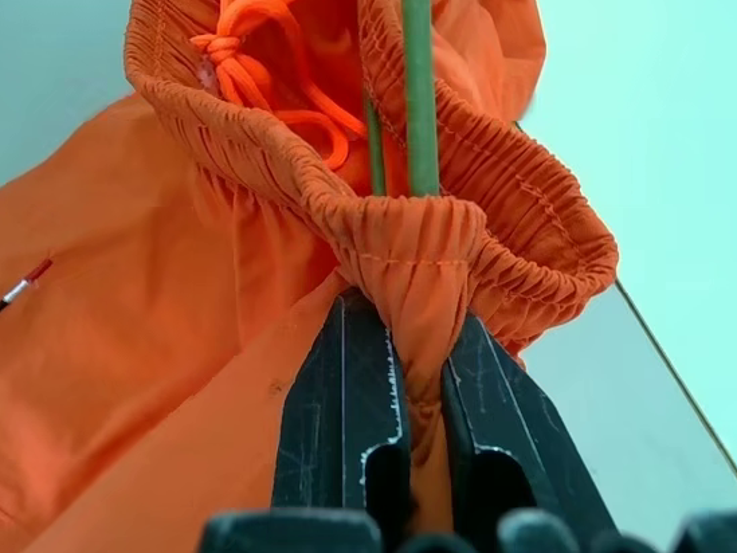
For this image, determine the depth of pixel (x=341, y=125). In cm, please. 13.9
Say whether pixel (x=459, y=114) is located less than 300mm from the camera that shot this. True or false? true
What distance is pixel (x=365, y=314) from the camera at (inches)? 3.0
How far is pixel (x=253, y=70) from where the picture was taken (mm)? 135
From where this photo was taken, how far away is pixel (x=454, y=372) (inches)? 2.8
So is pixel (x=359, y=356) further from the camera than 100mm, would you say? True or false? false
